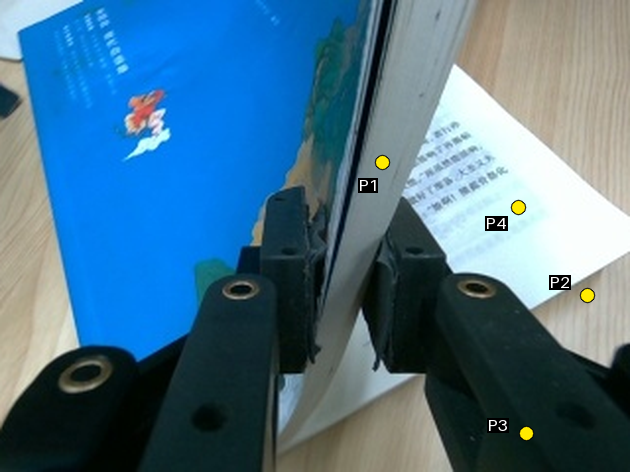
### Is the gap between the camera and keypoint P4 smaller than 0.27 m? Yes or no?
yes

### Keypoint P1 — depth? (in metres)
0.074 m

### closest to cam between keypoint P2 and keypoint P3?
keypoint P3

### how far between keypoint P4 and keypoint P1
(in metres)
0.115 m

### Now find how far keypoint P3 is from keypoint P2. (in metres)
0.121 m

